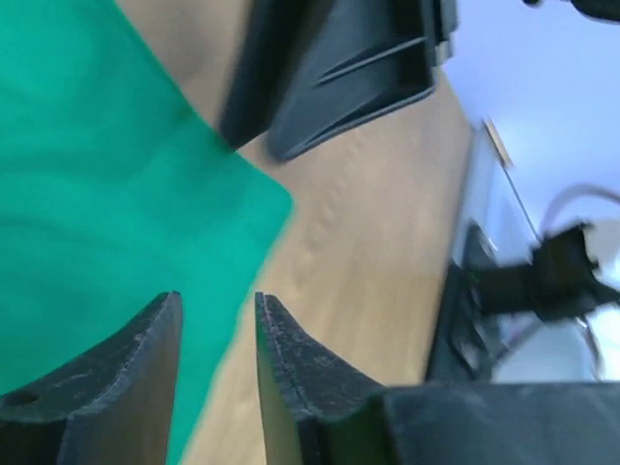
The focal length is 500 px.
Which side of the fingers is the green cloth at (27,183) on, and how far over?
Answer:
Left: 0.086 m
How far is the green cloth in front of your fingers, counting only the direction they point?
Answer:
0.078 m
